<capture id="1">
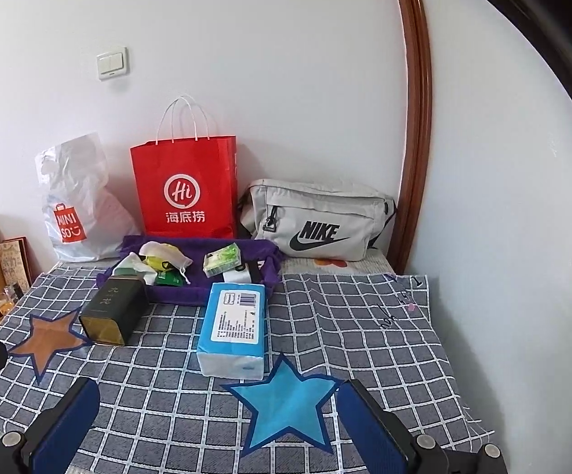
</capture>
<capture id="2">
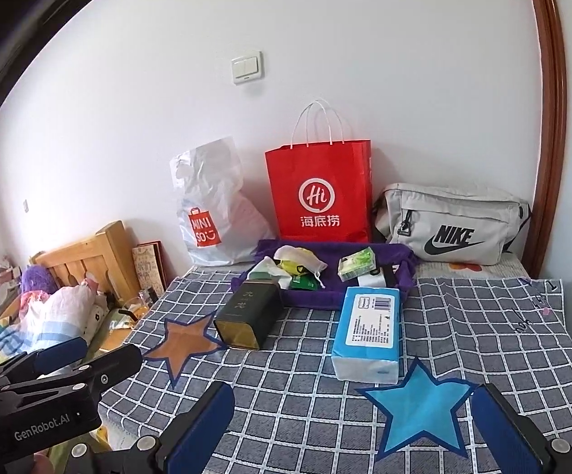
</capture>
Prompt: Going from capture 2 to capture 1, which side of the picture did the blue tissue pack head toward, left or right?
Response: left

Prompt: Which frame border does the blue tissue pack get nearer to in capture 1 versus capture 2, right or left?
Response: left

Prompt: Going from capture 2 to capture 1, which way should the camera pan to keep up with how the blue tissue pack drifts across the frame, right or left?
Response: left

